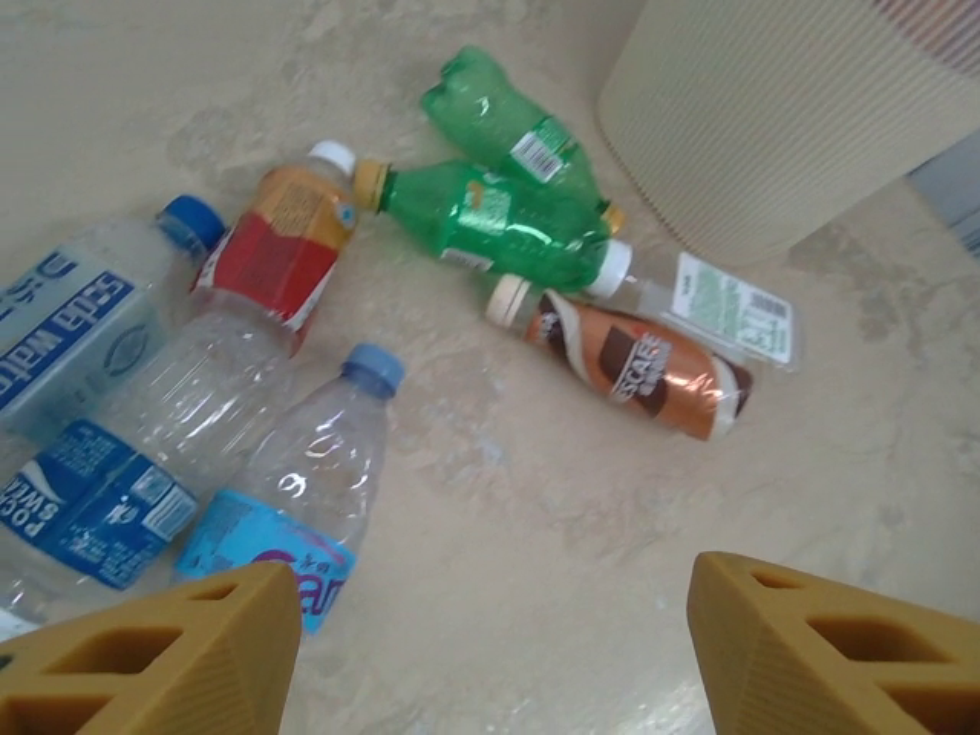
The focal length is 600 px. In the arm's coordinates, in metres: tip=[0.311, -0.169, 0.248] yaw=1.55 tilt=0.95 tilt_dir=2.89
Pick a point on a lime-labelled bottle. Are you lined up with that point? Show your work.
Lime-labelled bottle: pixel (481, 221)
Going straight down, the gripper lands at: (342, 631)
Gap right in the image ≈ 0.050 m
Gap up in the image ≈ 0.219 m
Image right, in the arm's axes = (cos(yaw), sin(yaw)) = (cos(1.55), sin(1.55)) = (0.021, 1.000)
Image up, in the arm's axes = (-sin(yaw), cos(yaw)) = (-1.000, 0.021)
Move = gap right × image right + gap up × image up = 0.050 × (0.021, 1.000) + 0.219 × (-1.000, 0.021) = (-0.218, 0.055) m
New position = tip + move = (0.311, -0.169) + (-0.218, 0.055) = (0.093, -0.114) m
Distance to move = √((-0.218)² + 0.055²) = 0.225 m
Lined up (within 0.02 m)? 0.225 ≥ 0.02, so no
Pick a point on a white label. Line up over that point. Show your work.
White label: pixel (723, 305)
Going straight down, the gripper lands at: (342, 631)
Gap right in the image ≈ 0.228 m
Gap up in the image ≈ 0.205 m
Image right, in the arm's axes = (cos(yaw), sin(yaw)) = (cos(1.55), sin(1.55)) = (0.021, 1.000)
Image up, in the arm's axes = (-sin(yaw), cos(yaw)) = (-1.000, 0.021)
Move = gap right × image right + gap up × image up = 0.228 × (0.021, 1.000) + 0.205 × (-1.000, 0.021) = (-0.200, 0.232) m
New position = tip + move = (0.311, -0.169) + (-0.200, 0.232) = (0.111, 0.063) m
Distance to move = √((-0.200)² + 0.232²) = 0.306 m
Already lined up (within 0.02 m)? 0.306 ≥ 0.02, so no
